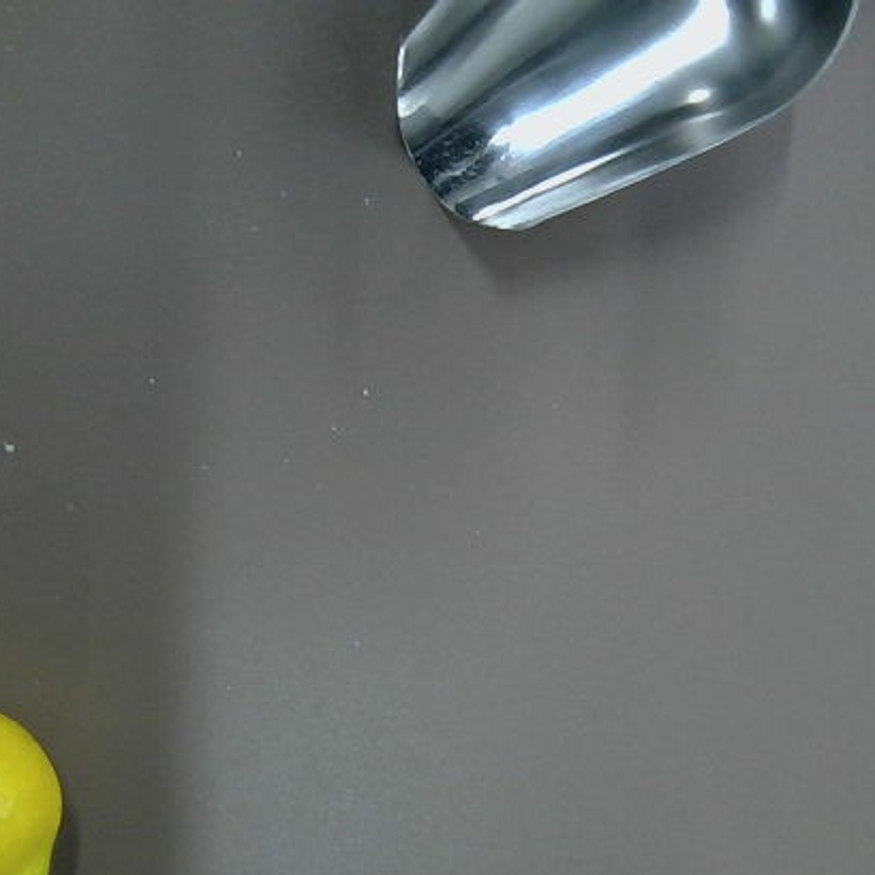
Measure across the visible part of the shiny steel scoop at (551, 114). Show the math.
Physical size: about 11.9 cm
Opposite edges: (396, 114), (775, 114)
Size in pixels = 775 - 396 = 379 px
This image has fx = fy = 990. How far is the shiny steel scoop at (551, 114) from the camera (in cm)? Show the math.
Depth = focal length * physical size / size in pixels = 990 * 11.9 / 379 = 31.1 cm
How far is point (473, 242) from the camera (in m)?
0.336
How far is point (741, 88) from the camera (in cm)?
31.0
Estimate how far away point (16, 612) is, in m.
0.335
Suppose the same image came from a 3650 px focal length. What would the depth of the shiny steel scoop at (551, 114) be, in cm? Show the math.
Depth = focal length * physical size / size in pixels = 3650 * 11.9 / 379 = 114.6 cm
